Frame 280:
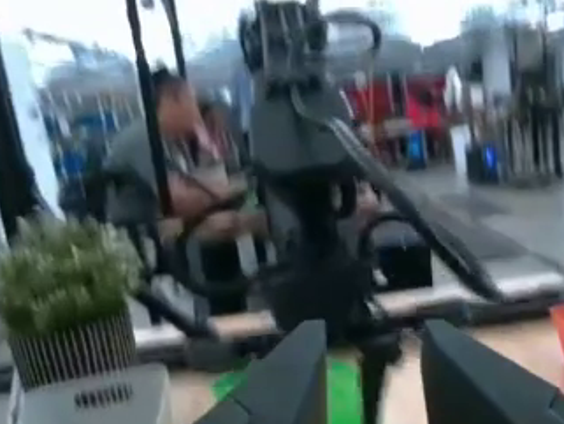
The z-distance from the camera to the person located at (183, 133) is 2581 millimeters.
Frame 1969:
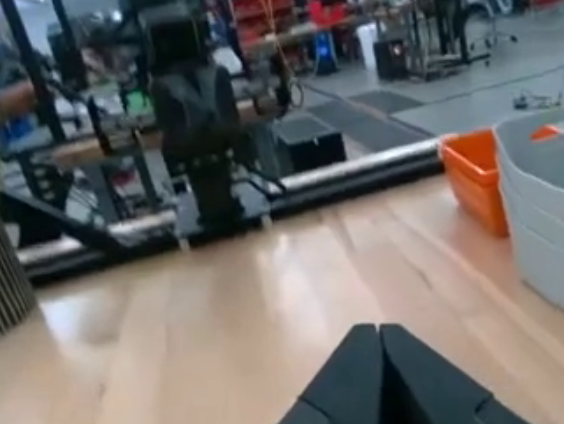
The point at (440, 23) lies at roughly 5163 millimeters from the camera.
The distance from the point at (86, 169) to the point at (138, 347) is 1772 millimeters.
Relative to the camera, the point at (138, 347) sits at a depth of 514 millimeters.
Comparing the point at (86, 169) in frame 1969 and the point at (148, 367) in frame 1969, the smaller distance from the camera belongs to the point at (148, 367) in frame 1969.
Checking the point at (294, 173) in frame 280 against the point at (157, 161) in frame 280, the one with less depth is the point at (294, 173) in frame 280.
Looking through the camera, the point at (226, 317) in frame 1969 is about 527 millimeters away.
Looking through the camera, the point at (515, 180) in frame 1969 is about 408 millimeters away.
